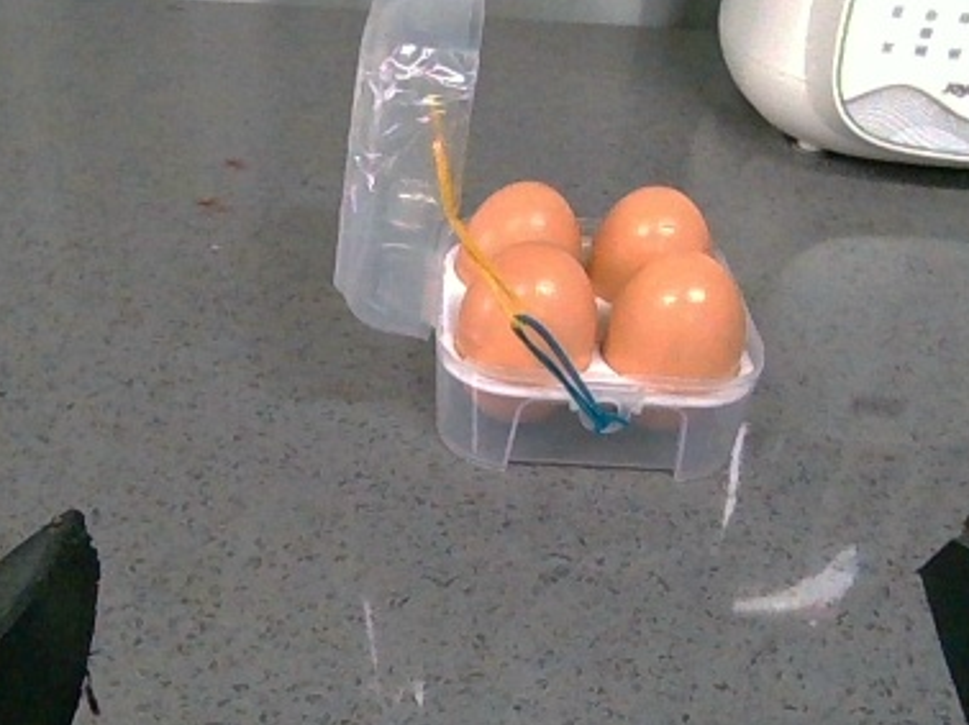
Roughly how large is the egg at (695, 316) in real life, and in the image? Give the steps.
Actual span ≈ 3.9 cm
Endpoints: (611, 316), (744, 316)
Span in the image = 744 − 611 = 133 px
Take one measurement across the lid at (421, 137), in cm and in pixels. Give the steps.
Actual span ≈ 3.0 cm
Endpoints: (353, 127), (464, 144)
Span in the image = √((464 − 353)² + (144 − 127)²) = 112 px
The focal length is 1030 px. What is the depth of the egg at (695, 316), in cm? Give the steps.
Depth = focal length × actual span ÷ span in the image = 1030 × 3.9 ÷ 133 = 30.2 cm
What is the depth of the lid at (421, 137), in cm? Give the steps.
Depth = focal length × actual span ÷ span in the image = 1030 × 3.0 ÷ 112 = 27.6 cm
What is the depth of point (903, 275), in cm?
44.2
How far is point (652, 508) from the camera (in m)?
0.307
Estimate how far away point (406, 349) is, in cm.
37.1
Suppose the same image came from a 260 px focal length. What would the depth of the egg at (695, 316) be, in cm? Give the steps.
Depth = focal length × actual span ÷ span in the image = 260 × 3.9 ÷ 133 = 7.6 cm
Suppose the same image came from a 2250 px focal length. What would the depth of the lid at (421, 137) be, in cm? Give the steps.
Depth = focal length × actual span ÷ span in the image = 2250 × 3.0 ÷ 112 = 60.3 cm
